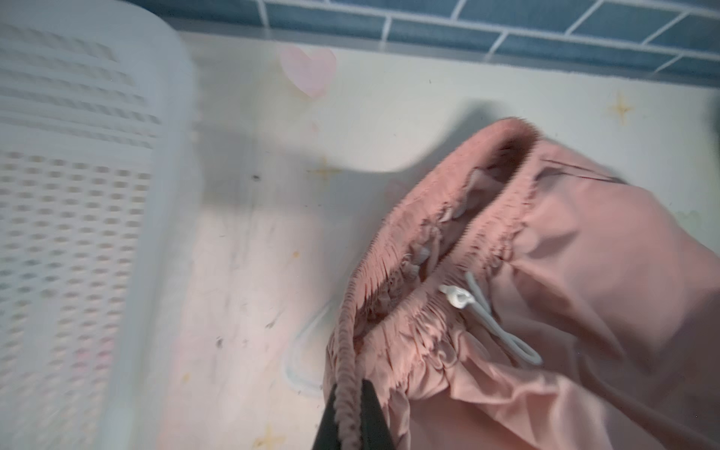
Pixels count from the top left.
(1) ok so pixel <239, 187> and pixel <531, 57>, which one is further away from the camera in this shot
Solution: Pixel <531, 57>
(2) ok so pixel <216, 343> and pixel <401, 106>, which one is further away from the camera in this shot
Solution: Pixel <401, 106>
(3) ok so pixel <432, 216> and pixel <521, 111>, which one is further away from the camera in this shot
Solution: Pixel <521, 111>
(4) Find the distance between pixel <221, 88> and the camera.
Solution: About 22.5 centimeters
